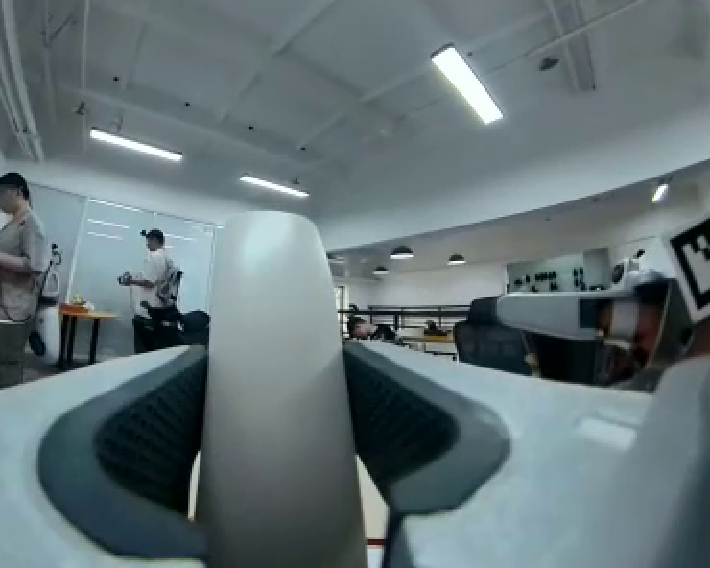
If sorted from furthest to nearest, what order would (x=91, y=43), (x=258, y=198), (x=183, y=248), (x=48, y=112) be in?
(x=258, y=198)
(x=183, y=248)
(x=48, y=112)
(x=91, y=43)

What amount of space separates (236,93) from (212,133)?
80.3cm

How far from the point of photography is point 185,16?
1690 mm

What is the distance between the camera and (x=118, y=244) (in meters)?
3.345

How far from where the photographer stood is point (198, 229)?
14.184 feet

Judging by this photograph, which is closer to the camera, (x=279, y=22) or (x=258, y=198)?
(x=279, y=22)

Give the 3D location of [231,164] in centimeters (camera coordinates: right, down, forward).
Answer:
(-225.5, -219.4, 469.0)

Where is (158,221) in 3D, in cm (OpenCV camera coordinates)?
(-307.2, -87.3, 379.2)

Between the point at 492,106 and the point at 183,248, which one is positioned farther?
the point at 183,248

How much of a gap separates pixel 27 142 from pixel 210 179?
2.985 meters

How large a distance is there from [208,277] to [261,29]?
3.853 metres

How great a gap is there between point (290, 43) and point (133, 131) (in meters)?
2.896

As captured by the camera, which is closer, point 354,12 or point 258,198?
point 354,12

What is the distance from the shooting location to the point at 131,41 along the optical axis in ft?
5.737

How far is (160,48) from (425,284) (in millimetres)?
6240

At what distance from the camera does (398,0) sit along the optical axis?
1.922 m

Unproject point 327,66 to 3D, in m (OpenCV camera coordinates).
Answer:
(-0.204, -2.515, 2.772)

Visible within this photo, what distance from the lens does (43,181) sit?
2.366m

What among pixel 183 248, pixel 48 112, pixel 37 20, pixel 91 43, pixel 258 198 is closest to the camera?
pixel 37 20

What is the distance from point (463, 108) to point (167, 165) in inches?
186.35

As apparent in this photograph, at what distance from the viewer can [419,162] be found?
4629 mm

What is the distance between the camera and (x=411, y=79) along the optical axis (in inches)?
121.15

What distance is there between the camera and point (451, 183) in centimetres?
427.9
